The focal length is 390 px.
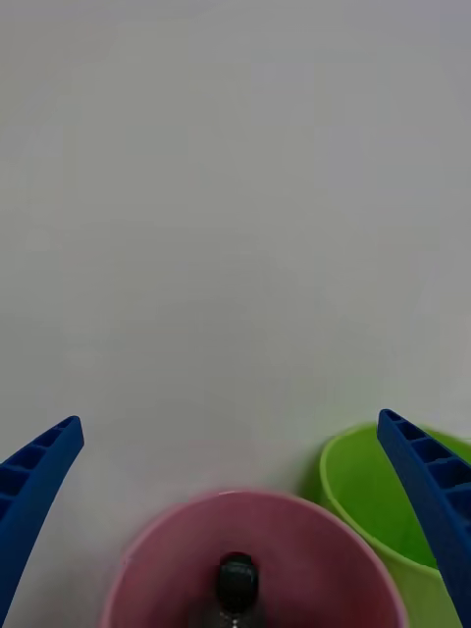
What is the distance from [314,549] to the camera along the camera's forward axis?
0.890 feet

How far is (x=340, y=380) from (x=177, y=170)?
0.211 metres

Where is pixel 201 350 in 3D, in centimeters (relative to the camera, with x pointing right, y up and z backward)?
(-2.1, -2.2, -24.5)

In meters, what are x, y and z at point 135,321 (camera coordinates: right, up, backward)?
(-0.055, -0.003, -0.218)

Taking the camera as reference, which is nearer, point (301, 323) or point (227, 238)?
point (227, 238)

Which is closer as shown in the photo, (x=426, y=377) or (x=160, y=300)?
(x=160, y=300)

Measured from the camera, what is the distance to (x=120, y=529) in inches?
9.85

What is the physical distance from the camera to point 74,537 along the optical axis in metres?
0.234

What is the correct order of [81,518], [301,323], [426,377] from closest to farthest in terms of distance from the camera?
[81,518] → [301,323] → [426,377]

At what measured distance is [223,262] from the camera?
23.6cm

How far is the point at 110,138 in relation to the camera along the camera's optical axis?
0.195m

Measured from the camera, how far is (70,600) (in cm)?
24.5

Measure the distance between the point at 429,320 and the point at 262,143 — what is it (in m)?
0.239

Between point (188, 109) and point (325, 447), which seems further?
point (325, 447)

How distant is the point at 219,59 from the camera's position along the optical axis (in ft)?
0.686

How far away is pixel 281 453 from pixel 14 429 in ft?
0.637

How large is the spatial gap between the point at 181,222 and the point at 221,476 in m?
0.184

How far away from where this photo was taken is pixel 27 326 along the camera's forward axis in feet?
0.636

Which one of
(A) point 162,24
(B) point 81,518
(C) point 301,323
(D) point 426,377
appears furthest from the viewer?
(D) point 426,377

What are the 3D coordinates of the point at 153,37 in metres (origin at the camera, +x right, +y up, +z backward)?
(-0.040, 0.140, -0.192)

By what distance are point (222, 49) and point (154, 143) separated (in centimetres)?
6.5

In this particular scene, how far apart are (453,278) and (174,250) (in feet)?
0.927

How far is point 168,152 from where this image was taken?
0.680 ft
